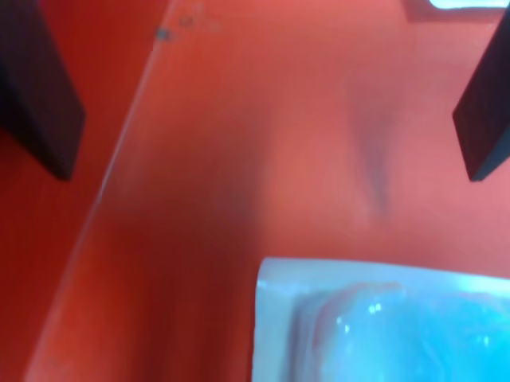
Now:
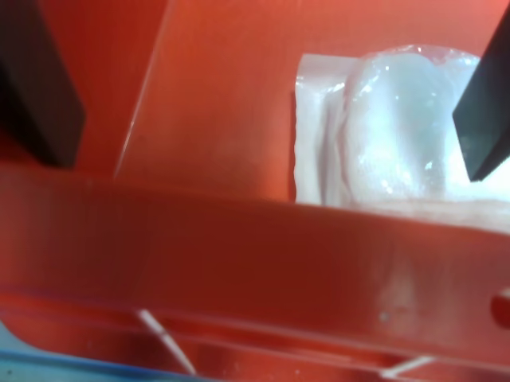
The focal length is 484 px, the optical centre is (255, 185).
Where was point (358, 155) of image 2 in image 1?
out of view
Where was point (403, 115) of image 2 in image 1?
out of view
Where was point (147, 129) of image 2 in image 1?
[61, 352]
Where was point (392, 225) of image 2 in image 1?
out of view
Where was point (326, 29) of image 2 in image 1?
[298, 203]
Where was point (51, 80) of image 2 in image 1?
out of view
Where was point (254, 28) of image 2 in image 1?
[211, 200]
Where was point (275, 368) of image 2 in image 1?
out of view
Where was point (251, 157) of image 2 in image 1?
out of view
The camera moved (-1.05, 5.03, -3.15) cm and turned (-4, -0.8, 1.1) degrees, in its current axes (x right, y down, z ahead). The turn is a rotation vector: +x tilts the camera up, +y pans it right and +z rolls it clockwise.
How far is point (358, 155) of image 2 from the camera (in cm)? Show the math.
Same point in image 1: out of view, so can't triangulate
Depth ≈ 12.1 cm
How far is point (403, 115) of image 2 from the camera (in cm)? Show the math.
Same point in image 1: out of view, so can't triangulate
Depth ≈ 12.0 cm
